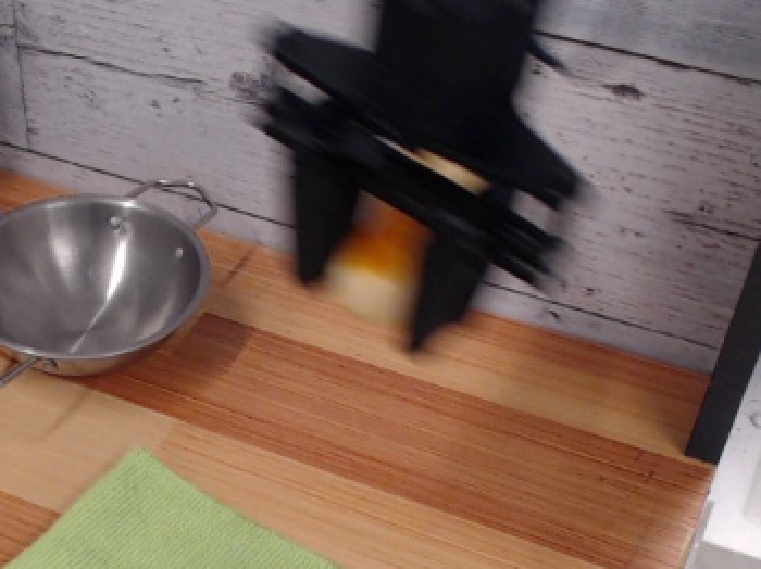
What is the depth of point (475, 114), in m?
0.347
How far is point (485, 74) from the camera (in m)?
0.340
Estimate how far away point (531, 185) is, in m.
0.332
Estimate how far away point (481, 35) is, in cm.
32.8
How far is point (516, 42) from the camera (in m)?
0.342
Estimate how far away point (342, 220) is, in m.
0.393
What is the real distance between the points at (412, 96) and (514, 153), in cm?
3.0
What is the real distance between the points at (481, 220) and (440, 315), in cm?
3.2
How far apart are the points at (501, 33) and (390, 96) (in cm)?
3.2
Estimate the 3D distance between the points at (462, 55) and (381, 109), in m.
0.030
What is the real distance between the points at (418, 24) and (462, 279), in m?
0.067
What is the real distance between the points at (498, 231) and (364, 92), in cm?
5.2
